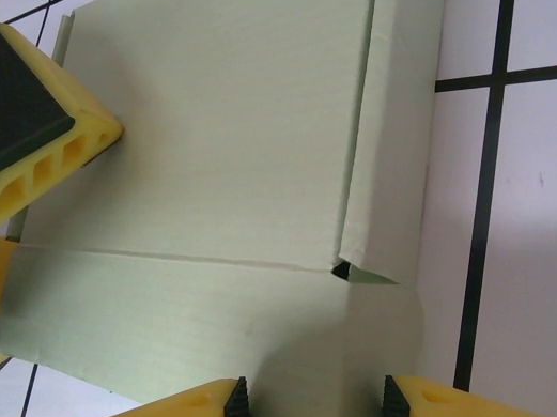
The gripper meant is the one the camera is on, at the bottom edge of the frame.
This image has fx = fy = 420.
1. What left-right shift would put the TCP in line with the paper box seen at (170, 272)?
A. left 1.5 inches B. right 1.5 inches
A
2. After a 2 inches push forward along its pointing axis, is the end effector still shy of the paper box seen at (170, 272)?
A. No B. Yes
A
